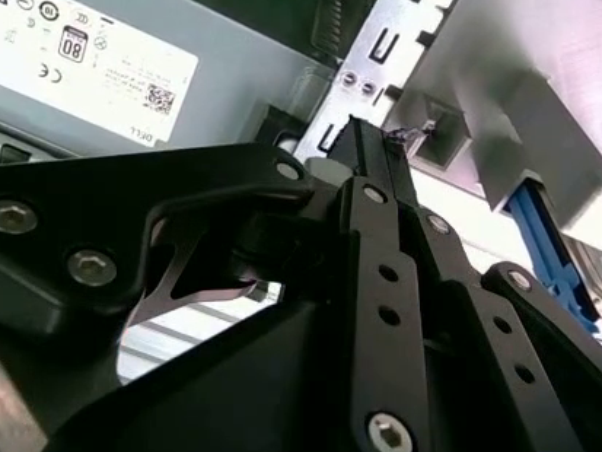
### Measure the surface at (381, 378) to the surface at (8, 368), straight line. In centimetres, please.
Best guess: 4.5 cm.

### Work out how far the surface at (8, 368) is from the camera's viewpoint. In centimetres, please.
Estimated at 7.1 cm.

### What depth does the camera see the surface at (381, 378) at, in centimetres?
Roughly 7.2 cm from the viewpoint.

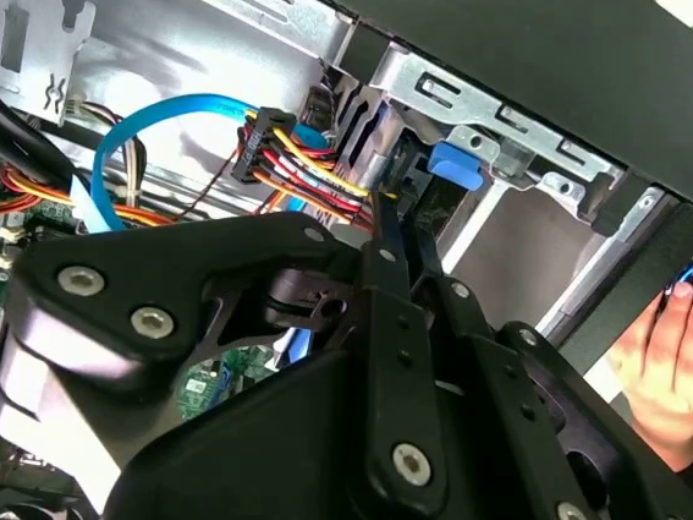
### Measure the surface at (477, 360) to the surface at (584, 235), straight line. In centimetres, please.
Best guess: 12.2 cm.

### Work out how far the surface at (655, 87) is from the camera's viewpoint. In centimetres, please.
Estimated at 12.6 cm.

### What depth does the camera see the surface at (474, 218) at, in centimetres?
Roughly 16.2 cm from the viewpoint.

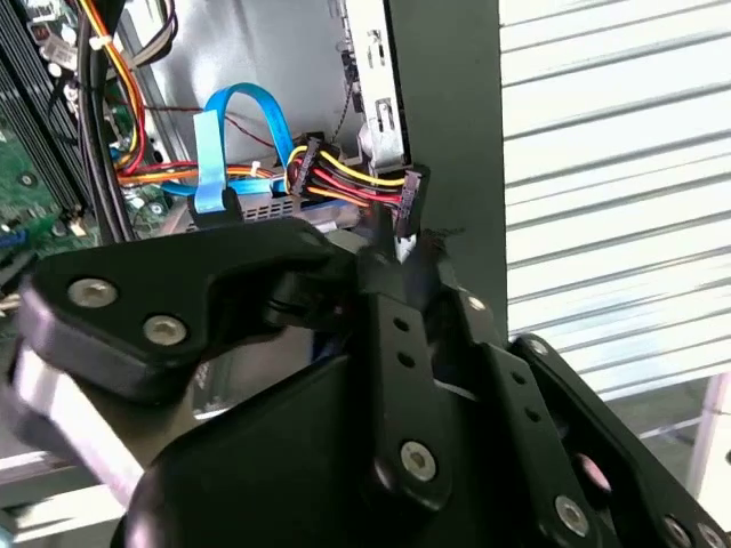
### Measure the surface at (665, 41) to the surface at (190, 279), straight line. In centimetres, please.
Best guess: 38.6 cm.

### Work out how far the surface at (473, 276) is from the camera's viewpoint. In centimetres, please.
Estimated at 19.8 cm.

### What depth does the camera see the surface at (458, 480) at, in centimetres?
Roughly 7.4 cm from the viewpoint.

